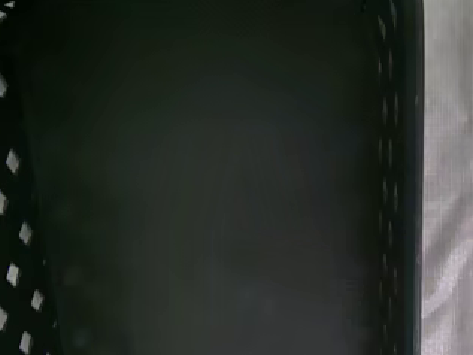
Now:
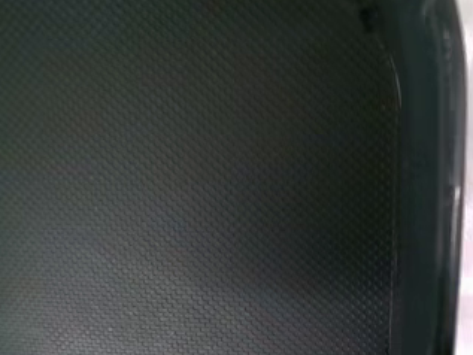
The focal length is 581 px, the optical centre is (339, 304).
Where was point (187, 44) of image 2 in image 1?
out of view
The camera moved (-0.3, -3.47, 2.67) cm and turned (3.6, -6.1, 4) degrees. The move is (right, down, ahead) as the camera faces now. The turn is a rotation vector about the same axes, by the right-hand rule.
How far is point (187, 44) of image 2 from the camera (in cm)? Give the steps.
Same point in image 1: out of view, so can't triangulate
Depth: about 13.8 cm
